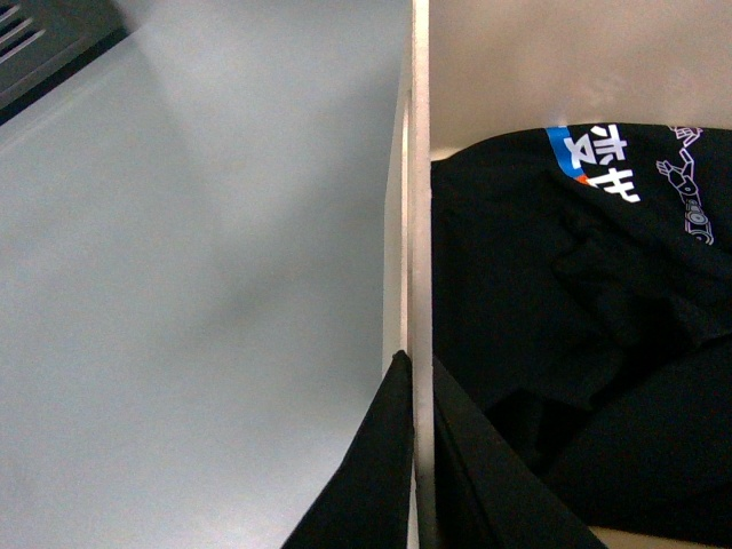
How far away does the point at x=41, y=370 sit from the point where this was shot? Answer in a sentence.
Its depth is about 35.4 cm.
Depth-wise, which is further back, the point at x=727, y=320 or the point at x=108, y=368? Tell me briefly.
The point at x=108, y=368, by depth.
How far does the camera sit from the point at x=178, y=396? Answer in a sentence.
The camera is 34.9 cm from the point at x=178, y=396.
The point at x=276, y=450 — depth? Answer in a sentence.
I'd say 33.9 cm.
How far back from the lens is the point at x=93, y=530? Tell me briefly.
Roughly 33.1 cm from the viewpoint.
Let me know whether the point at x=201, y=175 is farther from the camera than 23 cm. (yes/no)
Yes
